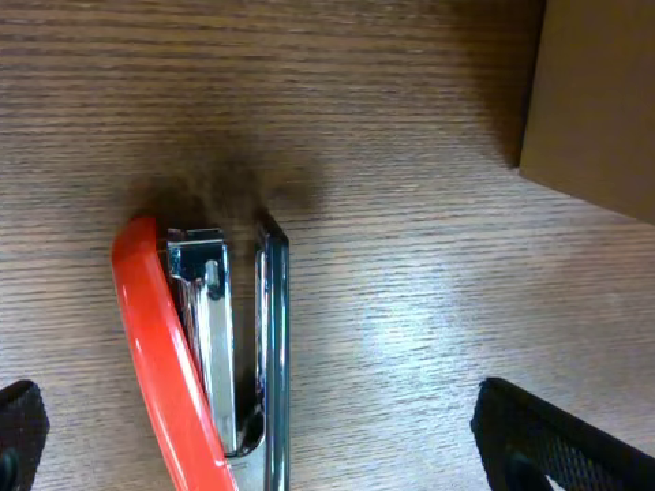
Prompt: Pushing the box seen at x=620, y=109 rightward: does that bring it nearer the image centre? Format: JSON
Response: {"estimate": "no"}

Prompt: If each half of the frame held a separate inventory, which half's inventory, left or right, would contain the stapler seen at x=197, y=368? Format: JSON
Response: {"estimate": "left"}

Prompt: Which way does the box seen at x=620, y=109 travel if it's shoved inward, toward the photo's middle, left or right? Format: JSON
Response: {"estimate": "left"}

